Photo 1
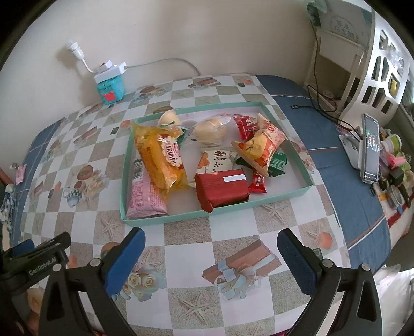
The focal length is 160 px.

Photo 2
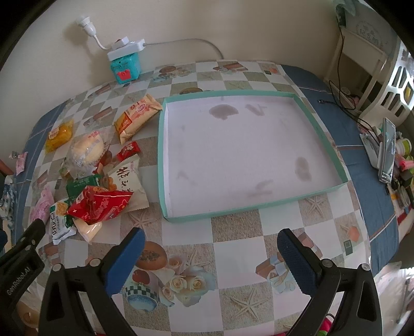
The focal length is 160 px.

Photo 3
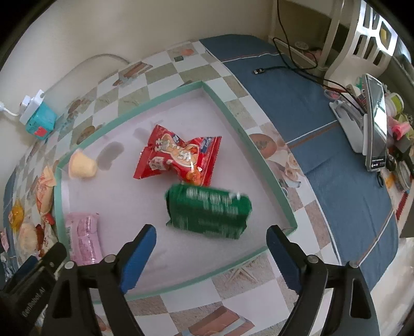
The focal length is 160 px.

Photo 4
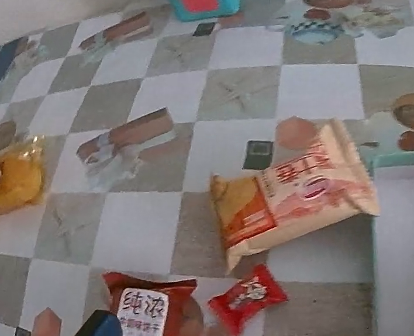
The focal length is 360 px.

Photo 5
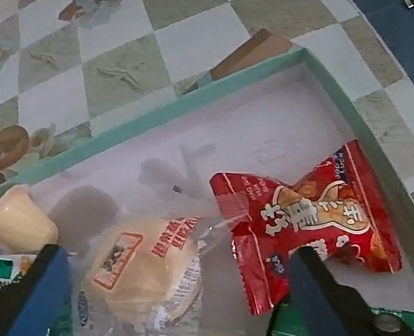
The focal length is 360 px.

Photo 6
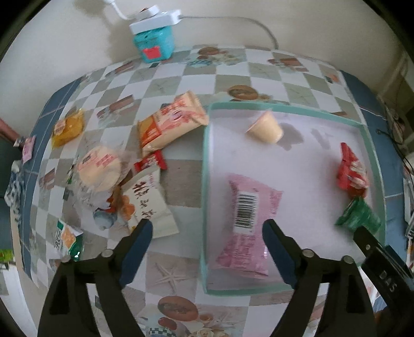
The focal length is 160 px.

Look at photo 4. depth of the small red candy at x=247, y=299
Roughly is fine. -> 20 centimetres
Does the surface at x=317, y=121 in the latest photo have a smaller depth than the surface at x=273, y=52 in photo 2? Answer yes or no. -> Yes
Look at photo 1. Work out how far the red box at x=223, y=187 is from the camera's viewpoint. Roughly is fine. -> 20 centimetres
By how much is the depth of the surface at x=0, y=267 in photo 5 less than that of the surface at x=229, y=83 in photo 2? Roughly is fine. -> 15 centimetres
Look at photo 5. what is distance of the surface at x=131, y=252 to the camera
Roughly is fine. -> 16 centimetres
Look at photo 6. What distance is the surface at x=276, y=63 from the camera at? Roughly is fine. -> 27 centimetres
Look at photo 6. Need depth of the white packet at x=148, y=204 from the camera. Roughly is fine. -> 17 centimetres
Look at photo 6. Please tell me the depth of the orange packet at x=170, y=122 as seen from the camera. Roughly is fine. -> 18 centimetres
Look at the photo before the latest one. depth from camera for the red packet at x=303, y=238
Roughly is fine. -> 15 centimetres
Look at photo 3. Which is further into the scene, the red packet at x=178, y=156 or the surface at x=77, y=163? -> The surface at x=77, y=163
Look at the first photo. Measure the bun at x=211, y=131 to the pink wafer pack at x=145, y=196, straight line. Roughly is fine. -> 15 centimetres
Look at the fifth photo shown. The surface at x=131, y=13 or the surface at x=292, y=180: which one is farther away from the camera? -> The surface at x=131, y=13
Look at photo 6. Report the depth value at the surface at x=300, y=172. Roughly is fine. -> 19 centimetres
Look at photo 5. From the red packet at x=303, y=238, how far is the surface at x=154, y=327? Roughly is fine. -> 8 centimetres
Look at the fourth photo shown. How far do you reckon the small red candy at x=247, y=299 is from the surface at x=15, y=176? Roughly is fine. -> 22 centimetres
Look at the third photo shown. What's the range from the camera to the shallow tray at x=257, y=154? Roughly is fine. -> 17 centimetres
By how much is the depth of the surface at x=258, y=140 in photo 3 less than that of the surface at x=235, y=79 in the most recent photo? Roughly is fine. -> 6 centimetres
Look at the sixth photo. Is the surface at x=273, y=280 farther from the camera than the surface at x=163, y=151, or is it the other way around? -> The surface at x=163, y=151
